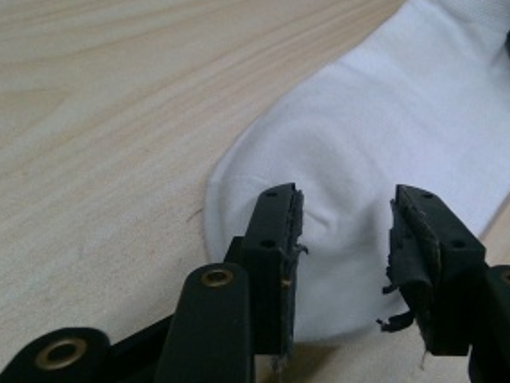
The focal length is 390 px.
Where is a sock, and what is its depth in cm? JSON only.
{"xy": [408, 119], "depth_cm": 14.3}
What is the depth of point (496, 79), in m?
0.17
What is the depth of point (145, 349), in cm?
6.1
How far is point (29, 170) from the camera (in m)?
0.11
